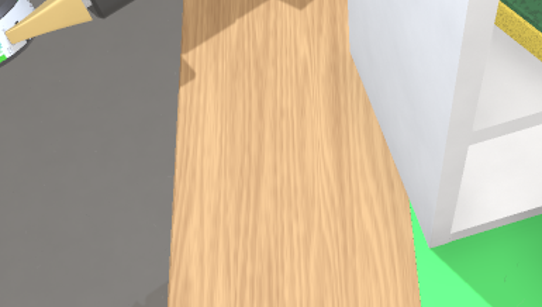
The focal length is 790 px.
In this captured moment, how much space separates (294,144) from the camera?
64.4cm

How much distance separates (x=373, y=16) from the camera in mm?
548

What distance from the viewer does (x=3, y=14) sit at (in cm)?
56.7

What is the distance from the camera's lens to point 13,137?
5.415 feet

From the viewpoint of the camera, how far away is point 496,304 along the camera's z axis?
0.554 meters

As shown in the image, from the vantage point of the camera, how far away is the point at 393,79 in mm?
542

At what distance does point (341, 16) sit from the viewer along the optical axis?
2.314ft

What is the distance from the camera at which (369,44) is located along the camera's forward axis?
23.23 inches
